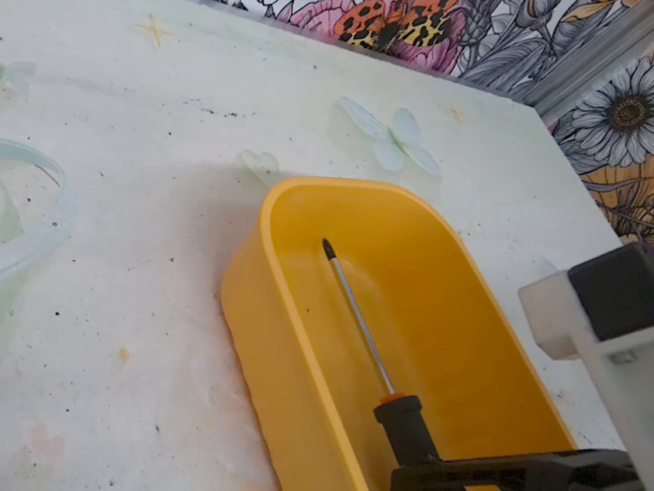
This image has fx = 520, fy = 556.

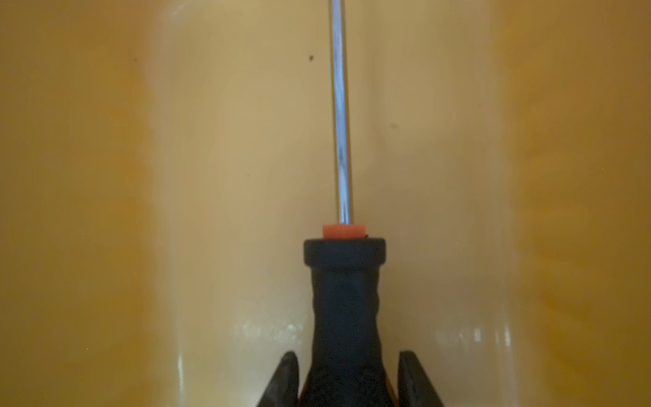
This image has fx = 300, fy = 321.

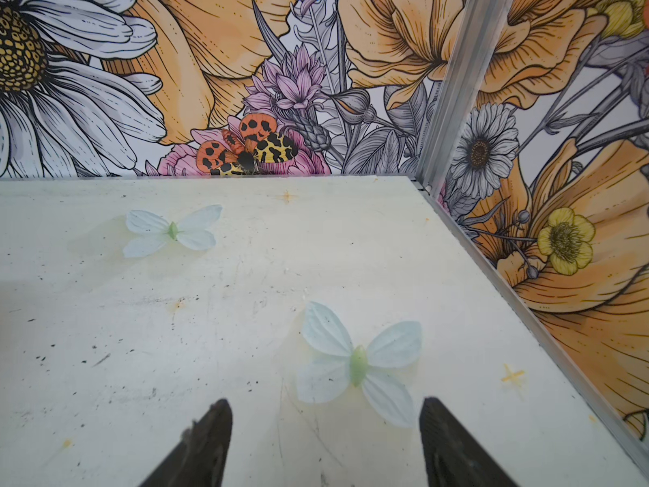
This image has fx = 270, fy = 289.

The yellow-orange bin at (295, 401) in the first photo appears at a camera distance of 24.7 centimetres.
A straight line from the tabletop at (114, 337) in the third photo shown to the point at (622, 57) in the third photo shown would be 46.8 centimetres long.
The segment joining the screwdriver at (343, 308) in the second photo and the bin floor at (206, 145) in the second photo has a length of 8.4 centimetres.
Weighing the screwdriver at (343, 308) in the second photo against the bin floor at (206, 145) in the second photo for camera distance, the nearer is the screwdriver.
